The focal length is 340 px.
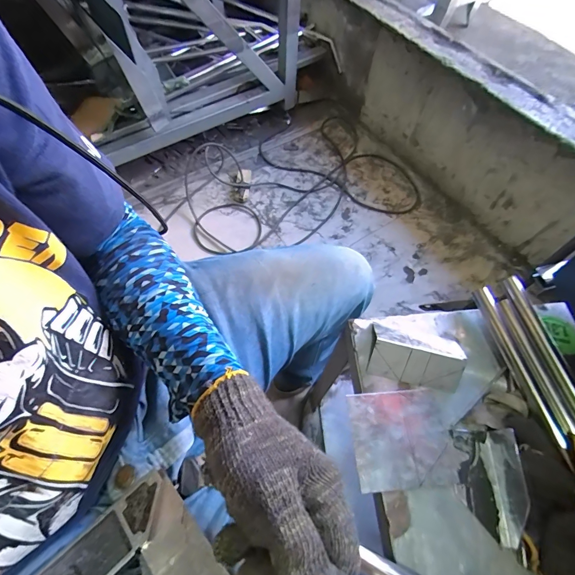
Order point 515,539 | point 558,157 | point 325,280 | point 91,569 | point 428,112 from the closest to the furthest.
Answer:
point 91,569 → point 515,539 → point 325,280 → point 558,157 → point 428,112

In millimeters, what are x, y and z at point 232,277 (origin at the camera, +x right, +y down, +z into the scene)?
(-72, -13, 448)

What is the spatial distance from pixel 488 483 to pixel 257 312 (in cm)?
30.1

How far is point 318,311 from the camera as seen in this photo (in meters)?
0.456

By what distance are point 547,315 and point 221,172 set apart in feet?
3.550

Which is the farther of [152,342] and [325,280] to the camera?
[325,280]

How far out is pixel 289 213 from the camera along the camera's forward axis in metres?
1.145

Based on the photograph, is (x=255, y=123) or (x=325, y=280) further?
(x=255, y=123)

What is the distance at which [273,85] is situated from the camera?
3.718 ft

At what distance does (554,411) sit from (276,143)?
1173 millimetres

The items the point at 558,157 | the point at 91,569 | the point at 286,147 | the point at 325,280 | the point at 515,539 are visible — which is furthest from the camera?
the point at 286,147

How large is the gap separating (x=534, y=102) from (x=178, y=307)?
1057mm

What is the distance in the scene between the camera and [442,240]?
1.118m

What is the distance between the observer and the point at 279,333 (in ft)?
1.424

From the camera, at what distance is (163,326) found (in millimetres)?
292

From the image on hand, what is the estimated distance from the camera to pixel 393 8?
101.5 cm

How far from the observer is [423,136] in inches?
46.76

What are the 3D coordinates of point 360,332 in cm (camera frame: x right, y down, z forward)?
(8.8, 5.4, 41.5)

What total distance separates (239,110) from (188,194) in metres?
0.335

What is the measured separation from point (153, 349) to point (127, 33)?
2.906 ft

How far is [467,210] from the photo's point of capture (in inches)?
45.03

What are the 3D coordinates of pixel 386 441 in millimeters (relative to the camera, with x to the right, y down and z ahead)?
(103, 160, 361)
